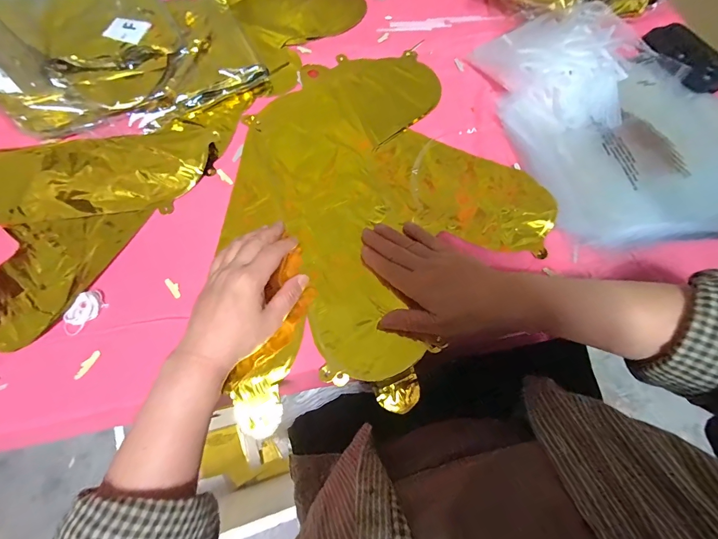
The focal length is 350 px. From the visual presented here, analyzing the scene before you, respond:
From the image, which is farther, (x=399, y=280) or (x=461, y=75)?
(x=461, y=75)

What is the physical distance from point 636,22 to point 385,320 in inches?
20.84

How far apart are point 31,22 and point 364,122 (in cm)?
42.6

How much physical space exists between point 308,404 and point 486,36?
0.568 m

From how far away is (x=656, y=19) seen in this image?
45.0 centimetres

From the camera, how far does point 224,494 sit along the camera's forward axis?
36.25 inches

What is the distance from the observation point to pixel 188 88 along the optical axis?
444 mm

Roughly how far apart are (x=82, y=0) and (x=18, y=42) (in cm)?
11.4

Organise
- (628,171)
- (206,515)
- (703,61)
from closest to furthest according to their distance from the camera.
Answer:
(206,515) → (628,171) → (703,61)

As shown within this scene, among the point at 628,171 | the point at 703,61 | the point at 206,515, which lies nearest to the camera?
the point at 206,515

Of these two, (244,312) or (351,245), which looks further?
(351,245)

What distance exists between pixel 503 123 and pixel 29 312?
57.0cm

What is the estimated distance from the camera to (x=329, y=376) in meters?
0.324

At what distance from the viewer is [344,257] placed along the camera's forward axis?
37.5 centimetres

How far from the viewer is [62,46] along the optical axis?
0.415 meters

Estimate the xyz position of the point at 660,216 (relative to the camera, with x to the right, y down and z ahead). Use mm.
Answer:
(302, -53, 348)

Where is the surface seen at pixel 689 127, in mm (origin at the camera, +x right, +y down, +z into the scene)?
(374, -161, 391)

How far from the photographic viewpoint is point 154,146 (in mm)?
404

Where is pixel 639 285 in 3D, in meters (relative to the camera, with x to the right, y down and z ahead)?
(0.230, 0.013, 0.288)

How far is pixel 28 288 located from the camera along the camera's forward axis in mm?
357

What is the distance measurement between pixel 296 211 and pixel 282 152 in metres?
0.088

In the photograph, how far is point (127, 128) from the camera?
1.388 ft
